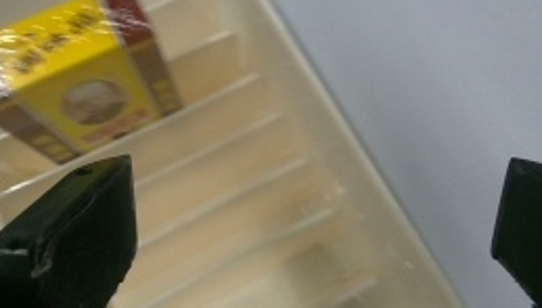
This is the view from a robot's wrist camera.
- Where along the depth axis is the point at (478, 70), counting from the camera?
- 28.3 centimeters
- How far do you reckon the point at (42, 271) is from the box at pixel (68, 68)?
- 9.4 centimeters
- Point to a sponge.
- I can't tell, because I don't see any sponge.
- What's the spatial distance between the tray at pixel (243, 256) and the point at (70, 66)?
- 12.4 centimeters
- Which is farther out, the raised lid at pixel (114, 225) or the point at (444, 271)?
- I can't tell, because I don't see any raised lid.
